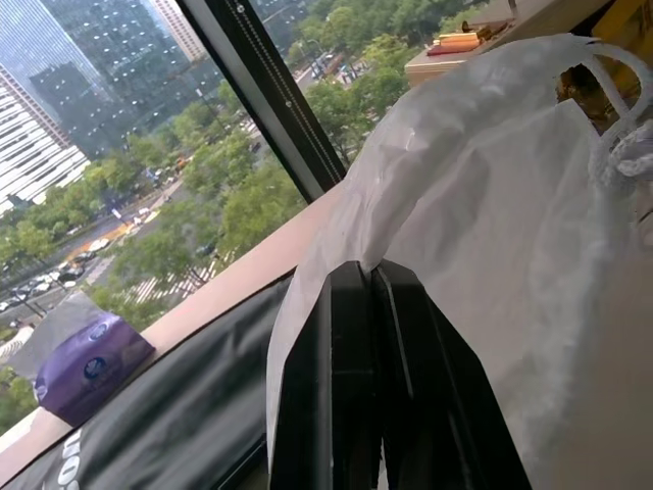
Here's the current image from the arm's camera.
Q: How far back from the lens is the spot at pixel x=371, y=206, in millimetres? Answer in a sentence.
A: Relative to the camera, the spot at pixel x=371, y=206 sits at a depth of 98mm.
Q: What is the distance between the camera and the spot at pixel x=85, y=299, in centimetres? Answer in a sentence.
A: Measured from the camera, the spot at pixel x=85, y=299 is 45cm away.
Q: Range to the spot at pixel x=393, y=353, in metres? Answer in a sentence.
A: In this image, the depth of the spot at pixel x=393, y=353 is roughly 0.07m.
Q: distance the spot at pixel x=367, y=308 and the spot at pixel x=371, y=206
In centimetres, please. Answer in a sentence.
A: The distance from the spot at pixel x=367, y=308 to the spot at pixel x=371, y=206 is 3cm.
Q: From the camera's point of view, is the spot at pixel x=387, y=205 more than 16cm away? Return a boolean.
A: false
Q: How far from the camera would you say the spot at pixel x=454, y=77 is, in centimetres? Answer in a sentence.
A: The estimated depth of the spot at pixel x=454, y=77 from the camera is 12cm.
